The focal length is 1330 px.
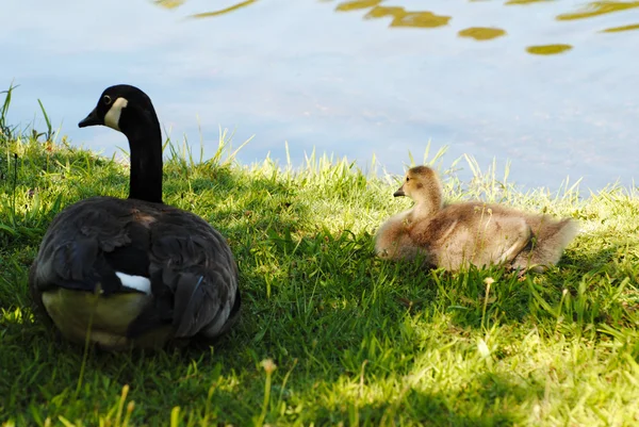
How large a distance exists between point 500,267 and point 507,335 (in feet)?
5.29

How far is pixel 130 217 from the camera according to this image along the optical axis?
7.61m

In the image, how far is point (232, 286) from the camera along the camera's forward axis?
743cm

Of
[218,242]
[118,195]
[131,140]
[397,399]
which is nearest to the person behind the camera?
[397,399]

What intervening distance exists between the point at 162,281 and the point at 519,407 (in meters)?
1.88

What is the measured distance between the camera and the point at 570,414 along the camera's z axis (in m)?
6.49

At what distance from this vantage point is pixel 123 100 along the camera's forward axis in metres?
9.47

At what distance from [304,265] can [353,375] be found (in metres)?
2.83

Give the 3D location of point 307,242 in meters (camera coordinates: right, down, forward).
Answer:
(-0.10, 0.23, 10.56)

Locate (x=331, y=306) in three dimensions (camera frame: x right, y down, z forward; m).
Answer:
(0.08, 0.62, 8.90)

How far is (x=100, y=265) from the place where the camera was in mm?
6523

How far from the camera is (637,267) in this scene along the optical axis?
10.1 metres

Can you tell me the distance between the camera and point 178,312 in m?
6.41

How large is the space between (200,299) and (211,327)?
379 millimetres

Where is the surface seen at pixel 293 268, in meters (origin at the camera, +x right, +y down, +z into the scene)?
(-0.19, 0.41, 9.91)

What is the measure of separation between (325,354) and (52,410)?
1.89 meters

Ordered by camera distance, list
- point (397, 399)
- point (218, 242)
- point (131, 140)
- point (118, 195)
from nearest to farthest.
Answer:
point (397, 399)
point (218, 242)
point (131, 140)
point (118, 195)

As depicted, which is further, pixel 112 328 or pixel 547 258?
pixel 547 258

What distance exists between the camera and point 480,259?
9758 millimetres

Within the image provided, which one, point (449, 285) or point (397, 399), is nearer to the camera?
point (397, 399)

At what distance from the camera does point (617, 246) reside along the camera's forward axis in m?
11.2

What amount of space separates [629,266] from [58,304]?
5.01m
